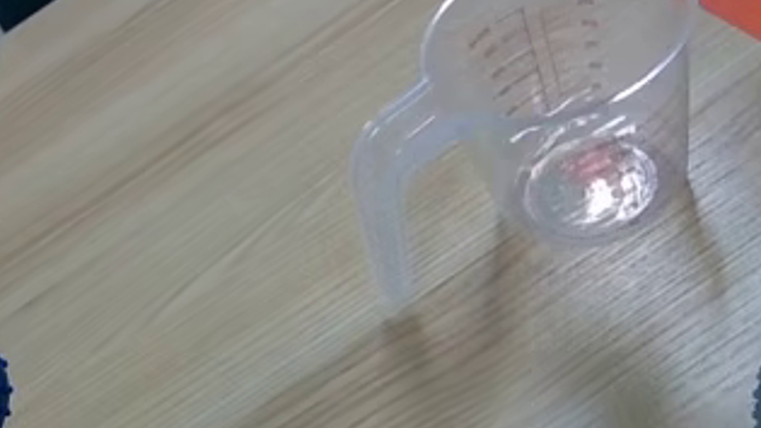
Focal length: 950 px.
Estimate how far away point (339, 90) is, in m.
0.48
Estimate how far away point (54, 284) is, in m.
0.48
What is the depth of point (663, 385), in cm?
32.8
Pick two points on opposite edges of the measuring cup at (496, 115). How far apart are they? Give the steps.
Physical size ≈ 11.6 cm
Edge pixels: (352, 166), (685, 51)
Size in the image = sqrt((685 - 352)^2 + (166 - 51)^2) = 352 px
